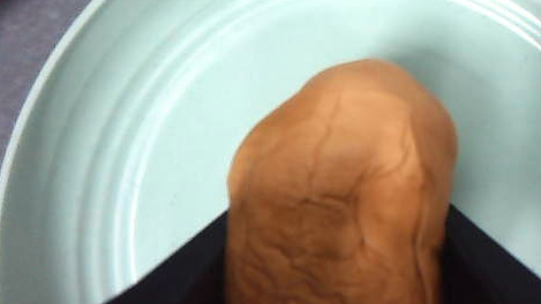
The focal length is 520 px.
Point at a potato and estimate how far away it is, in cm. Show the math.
Location: (340, 179)
Edge pixels: (229, 214), (443, 224)
Apparent span = sqrt((443 - 229)^2 + (224 - 214)^2) = 214 px
True span: about 4.1 cm
Distance from the camera = focal length * true span / apparent span = 520 * 4.1 / 214 = 10.0 cm
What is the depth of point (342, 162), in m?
0.09
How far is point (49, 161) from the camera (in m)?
0.16
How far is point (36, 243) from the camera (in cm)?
15.6
